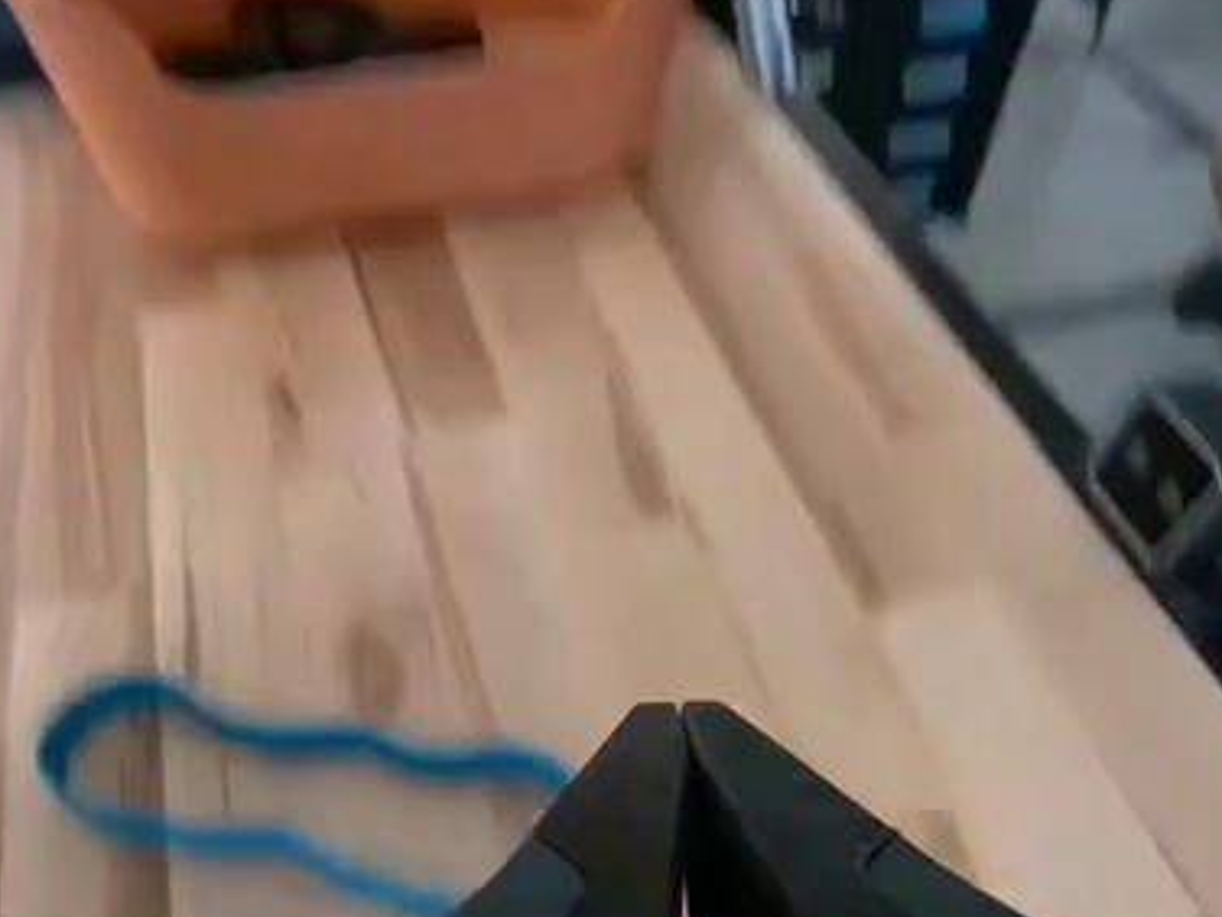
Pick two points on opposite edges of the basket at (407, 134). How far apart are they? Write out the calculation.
Actual span ≈ 23.3 cm
Edges: (66, 110), (654, 110)
Span in pixels = 654 - 66 = 588 px
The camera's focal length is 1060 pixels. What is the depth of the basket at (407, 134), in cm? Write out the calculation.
Distance = focal length · actual span / span in pixels = 1060 · 23.3 / 588 = 42.0 cm
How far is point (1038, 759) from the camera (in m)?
0.31
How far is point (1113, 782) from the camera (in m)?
0.30
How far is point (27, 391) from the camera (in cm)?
40.2
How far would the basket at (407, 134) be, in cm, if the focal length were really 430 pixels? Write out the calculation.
Distance = focal length · actual span / span in pixels = 430 · 23.3 / 588 = 17.0 cm
